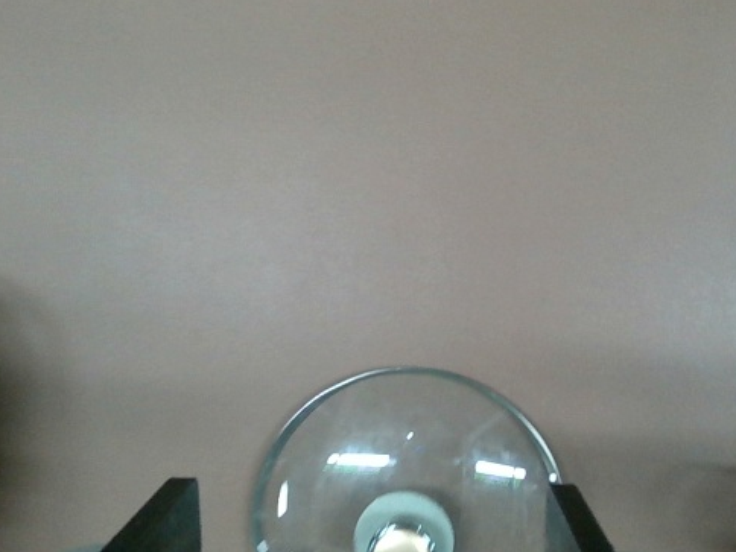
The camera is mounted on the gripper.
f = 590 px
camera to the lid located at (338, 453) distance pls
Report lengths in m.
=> 0.452
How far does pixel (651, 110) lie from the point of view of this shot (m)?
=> 0.444
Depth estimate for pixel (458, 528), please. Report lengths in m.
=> 0.437
